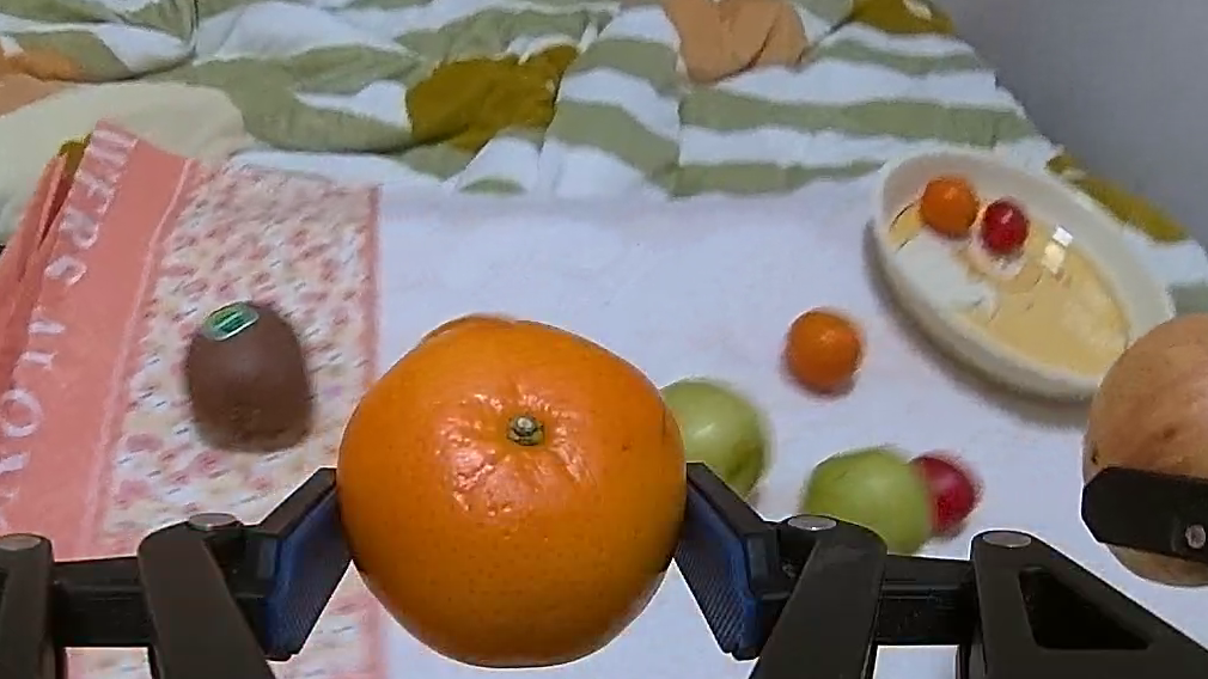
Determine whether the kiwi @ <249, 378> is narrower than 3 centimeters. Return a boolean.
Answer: False
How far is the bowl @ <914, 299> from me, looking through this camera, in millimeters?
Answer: That's 422 millimeters.
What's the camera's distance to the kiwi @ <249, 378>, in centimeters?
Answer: 33.5 centimeters from the camera.
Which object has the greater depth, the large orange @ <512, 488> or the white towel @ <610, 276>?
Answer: The white towel is deeper.
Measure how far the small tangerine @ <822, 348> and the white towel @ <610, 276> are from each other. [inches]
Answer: My estimate is 4.5 inches.
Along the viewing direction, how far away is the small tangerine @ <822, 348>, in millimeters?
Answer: It's 387 millimeters away.
